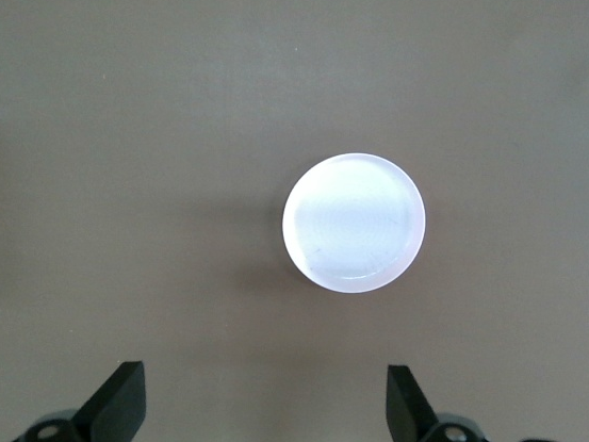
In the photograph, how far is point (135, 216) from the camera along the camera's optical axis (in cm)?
54.7

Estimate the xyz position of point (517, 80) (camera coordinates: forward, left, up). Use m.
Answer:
(0.517, -0.281, 0.178)

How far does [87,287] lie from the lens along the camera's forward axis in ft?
1.86

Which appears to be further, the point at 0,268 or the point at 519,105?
the point at 0,268

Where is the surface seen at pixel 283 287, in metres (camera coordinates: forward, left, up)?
(0.569, 0.015, -0.091)

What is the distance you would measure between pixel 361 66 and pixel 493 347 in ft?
1.42

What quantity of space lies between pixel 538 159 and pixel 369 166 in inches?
8.87

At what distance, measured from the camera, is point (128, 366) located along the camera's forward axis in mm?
143

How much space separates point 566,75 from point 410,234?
27.9cm

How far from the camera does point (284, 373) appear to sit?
59.4cm

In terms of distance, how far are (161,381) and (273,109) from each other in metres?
0.42

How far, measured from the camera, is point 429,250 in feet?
1.84

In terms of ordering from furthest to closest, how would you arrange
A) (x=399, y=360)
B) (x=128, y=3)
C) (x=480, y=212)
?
(x=399, y=360)
(x=480, y=212)
(x=128, y=3)

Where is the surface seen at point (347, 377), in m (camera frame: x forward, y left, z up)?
(0.596, -0.077, -0.228)

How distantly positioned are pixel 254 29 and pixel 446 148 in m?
0.28

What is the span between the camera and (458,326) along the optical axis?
1.909 feet

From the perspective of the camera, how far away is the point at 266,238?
555mm

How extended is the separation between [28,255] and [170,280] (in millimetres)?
196

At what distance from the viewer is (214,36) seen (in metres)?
0.50

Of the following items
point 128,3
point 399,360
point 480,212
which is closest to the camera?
point 128,3

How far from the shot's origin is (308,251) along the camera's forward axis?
0.55 m

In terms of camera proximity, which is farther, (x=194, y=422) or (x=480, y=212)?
(x=194, y=422)

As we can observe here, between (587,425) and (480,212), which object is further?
(587,425)
